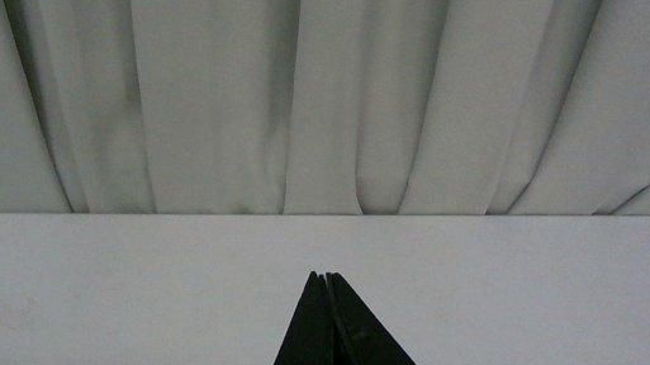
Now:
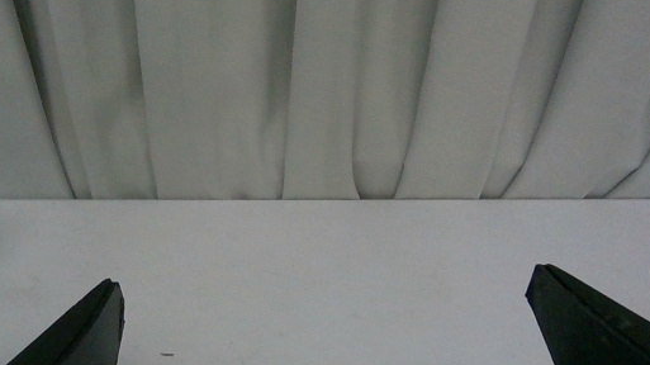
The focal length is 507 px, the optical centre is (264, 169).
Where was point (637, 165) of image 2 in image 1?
[649, 182]
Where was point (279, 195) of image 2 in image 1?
[280, 211]
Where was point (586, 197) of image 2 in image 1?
[594, 213]
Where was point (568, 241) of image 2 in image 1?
[577, 260]
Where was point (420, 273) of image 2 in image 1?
[424, 294]
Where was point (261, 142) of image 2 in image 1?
[262, 157]
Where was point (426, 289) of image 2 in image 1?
[431, 312]
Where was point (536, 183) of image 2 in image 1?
[544, 198]
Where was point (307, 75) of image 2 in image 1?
[310, 90]
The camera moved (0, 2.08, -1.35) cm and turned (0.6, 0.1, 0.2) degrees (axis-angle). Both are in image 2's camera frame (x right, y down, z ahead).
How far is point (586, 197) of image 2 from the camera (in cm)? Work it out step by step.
Match in image 1: (594, 213)
Lens distortion: small
Corrected for the turn = (594, 213) rotated by (-0.6, -0.1, -0.2) degrees = (593, 217)
Parallax in y = 217 - 197 = 20 px
Pixels from centre = 217 - 169 = 48 px
Depth = (focal length * move down - pixels from centre * move ahead) / parallax = (507 * 2.08 - 48 * (-1.35)) / 20 = (1054.56 - (-64.8)) / 20 = 1119.36 / 20 = 56.0 cm
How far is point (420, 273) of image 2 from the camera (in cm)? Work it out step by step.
Match in image 1: (424, 294)
Lens distortion: small
Corrected for the turn = (424, 294) rotated by (-0.6, -0.1, -0.2) degrees = (424, 299)
Parallax in y = 299 - 273 = 26 px
Pixels from centre = 299 - 169 = 130 px
Depth = (focal length * move down - pixels from centre * move ahead) / parallax = (507 * 2.08 - 130 * (-1.35)) / 26 = (1054.56 - (-175.5)) / 26 = 1230.06 / 26 = 47.3 cm
